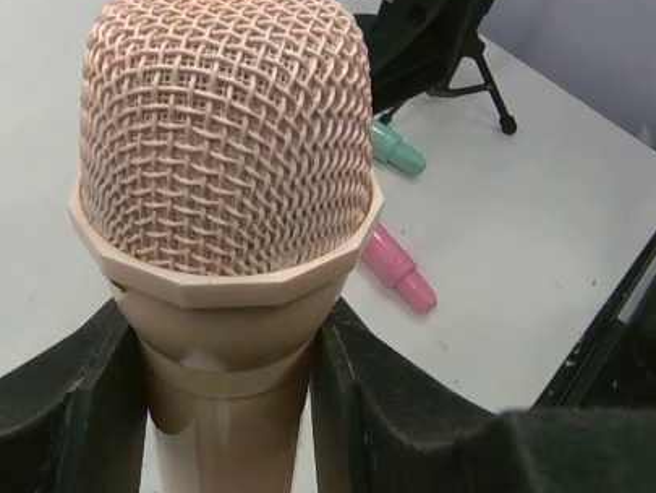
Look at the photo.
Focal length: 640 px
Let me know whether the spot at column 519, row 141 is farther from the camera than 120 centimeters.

No.

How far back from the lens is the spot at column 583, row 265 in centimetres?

65.3 centimeters.

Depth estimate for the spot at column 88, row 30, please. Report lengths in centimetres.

67.9 centimeters.

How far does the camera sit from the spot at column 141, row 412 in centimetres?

11.8 centimeters.

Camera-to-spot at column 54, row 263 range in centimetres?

52.5 centimeters.

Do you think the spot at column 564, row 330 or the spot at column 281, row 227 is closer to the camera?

The spot at column 281, row 227.

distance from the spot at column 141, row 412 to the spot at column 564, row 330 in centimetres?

55.0 centimeters.

